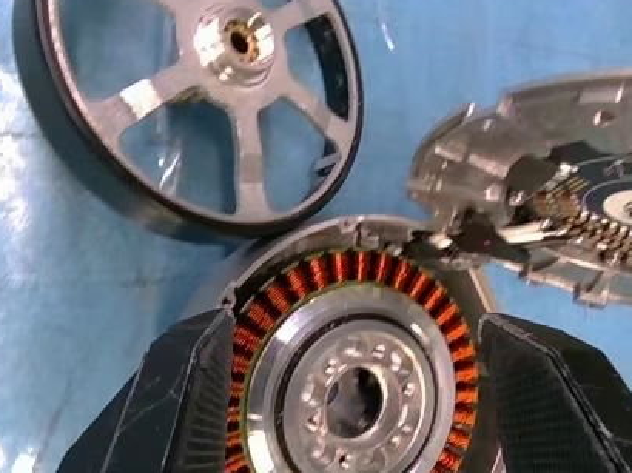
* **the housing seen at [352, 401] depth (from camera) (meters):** 0.15
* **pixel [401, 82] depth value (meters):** 0.19
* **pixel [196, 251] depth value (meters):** 0.16
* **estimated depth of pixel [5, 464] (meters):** 0.13
